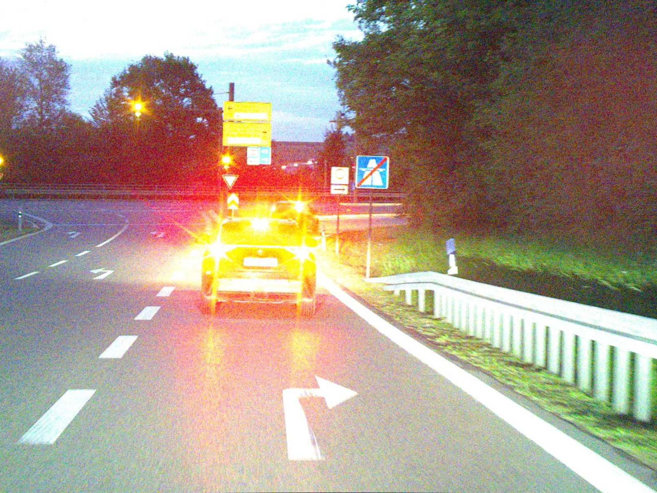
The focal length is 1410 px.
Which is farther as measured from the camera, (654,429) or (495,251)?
(495,251)

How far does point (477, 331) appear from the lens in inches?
825

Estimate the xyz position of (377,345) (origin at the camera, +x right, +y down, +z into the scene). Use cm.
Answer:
(63, 127, 1807)

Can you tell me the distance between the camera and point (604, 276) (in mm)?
19152

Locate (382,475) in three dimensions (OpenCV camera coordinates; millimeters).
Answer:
(330, 1398, 8634)

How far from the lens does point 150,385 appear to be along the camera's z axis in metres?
13.2

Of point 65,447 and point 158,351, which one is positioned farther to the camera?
point 158,351

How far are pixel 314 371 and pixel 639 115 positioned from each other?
8.29 meters

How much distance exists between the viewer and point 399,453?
31.3ft

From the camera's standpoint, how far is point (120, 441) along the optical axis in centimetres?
996

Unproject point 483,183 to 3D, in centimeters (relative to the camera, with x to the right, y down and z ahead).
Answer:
(407, -166, 3709)

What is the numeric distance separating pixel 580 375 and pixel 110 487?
9.23 m

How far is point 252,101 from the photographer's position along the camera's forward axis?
73950mm

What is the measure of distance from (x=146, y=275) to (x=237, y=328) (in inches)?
591

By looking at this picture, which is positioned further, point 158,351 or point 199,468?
point 158,351

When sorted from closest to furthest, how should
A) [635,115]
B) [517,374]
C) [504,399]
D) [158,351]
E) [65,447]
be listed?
[65,447] < [504,399] < [517,374] < [158,351] < [635,115]

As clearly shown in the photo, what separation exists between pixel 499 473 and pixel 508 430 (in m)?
1.91

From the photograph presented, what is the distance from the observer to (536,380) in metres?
14.2

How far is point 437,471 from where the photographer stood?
28.9ft

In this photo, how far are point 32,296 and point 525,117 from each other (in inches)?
444

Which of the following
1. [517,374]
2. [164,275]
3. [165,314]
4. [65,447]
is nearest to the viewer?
[65,447]

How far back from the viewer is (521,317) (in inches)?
675

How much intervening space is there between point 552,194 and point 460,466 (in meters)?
21.0
